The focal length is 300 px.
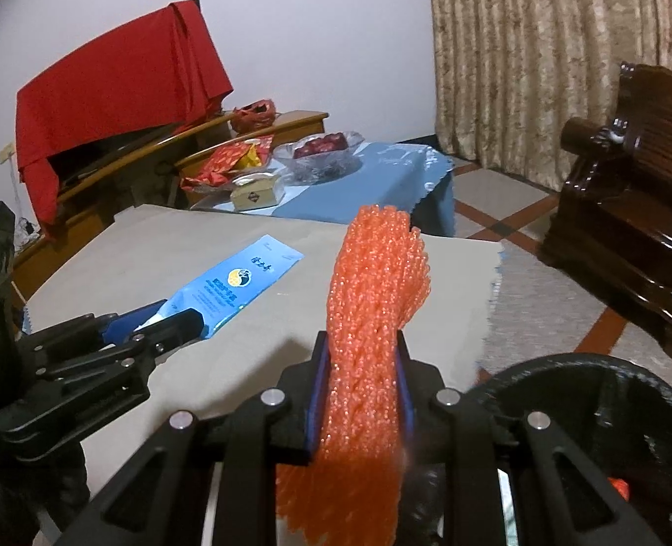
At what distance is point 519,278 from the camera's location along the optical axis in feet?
3.41

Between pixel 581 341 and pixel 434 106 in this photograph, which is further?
pixel 434 106

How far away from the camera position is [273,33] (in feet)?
4.54

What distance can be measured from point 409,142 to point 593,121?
1.47m

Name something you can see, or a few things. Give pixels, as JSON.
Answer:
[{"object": "orange foam net", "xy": [373, 300]}]

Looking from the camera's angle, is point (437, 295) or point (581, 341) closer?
point (437, 295)

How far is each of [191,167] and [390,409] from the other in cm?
147.6

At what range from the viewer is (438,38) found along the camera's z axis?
1.77 meters

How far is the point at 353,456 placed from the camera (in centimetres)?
8.0

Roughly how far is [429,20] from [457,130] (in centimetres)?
100.0

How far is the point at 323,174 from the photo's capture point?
78.6cm

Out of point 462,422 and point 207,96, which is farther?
point 207,96

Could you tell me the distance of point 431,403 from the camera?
74mm

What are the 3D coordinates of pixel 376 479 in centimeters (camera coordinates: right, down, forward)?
(1.1, 6.3, 7.6)

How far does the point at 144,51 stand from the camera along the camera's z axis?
0.92 meters

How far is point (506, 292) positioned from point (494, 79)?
159.0 cm

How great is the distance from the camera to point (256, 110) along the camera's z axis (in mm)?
1360

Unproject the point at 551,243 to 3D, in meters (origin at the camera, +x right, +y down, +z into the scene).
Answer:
(0.884, -0.118, 1.012)
